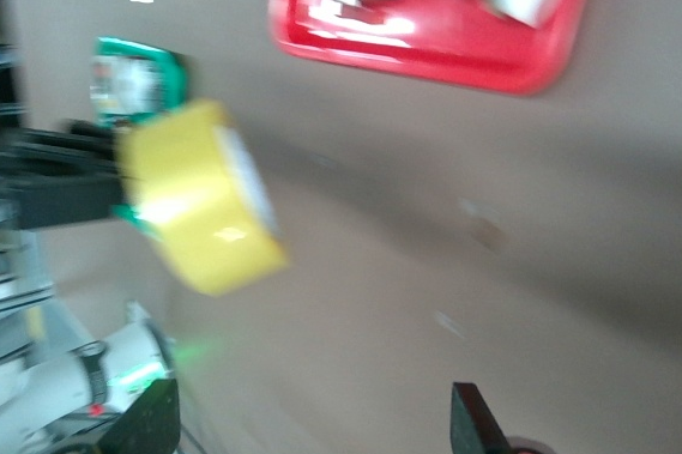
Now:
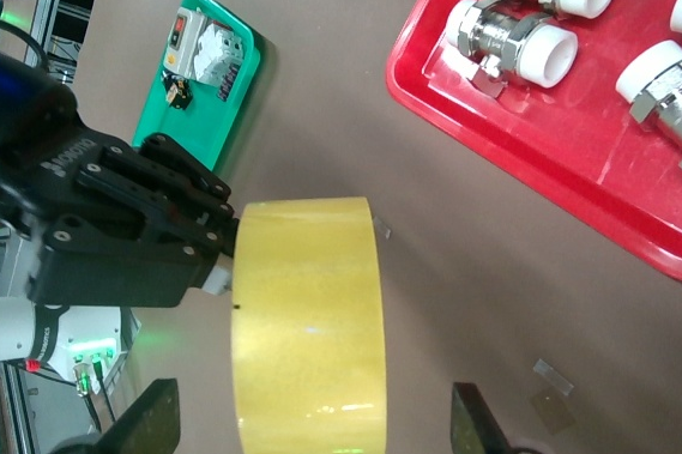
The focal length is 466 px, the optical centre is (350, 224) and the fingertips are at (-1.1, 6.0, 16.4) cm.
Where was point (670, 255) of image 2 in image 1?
[512, 81]
